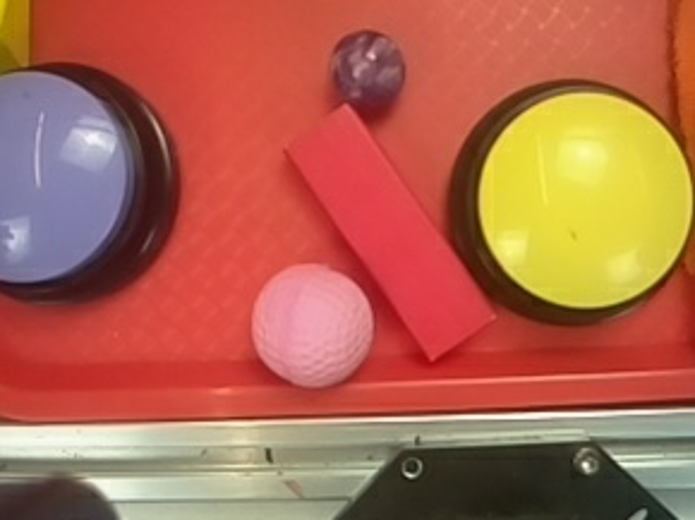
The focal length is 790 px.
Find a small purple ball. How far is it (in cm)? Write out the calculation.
Location: (367, 73)
Opposite edges: (333, 49), (399, 93)
Span in the image = √((399 - 333)² + (93 - 49)²) = 79 px
True span ≈ 2.7 cm
Depth = focal length × true span / span in the image = 790 × 2.7 / 79 = 27.0 cm
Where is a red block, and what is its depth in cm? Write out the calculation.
Location: (387, 231)
Opposite edges: (315, 126), (463, 338)
Span in the image = √((463 - 315)² + (338 - 126)²) = 259 px
True span ≈ 9.0 cm
Depth = focal length × true span / span in the image = 790 × 9.0 / 259 = 27.5 cm
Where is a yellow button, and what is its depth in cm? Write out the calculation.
Location: (583, 202)
Opposite edges: (449, 202), (693, 202)
Span in the image = 693 - 449 = 244 px
True span ≈ 8.2 cm
Depth = focal length × true span / span in the image = 790 × 8.2 / 244 = 26.5 cm
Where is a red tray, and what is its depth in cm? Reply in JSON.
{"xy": [593, 15], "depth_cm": 29.2}
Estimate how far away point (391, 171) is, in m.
0.275
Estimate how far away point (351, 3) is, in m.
0.290
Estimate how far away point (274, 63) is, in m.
0.289
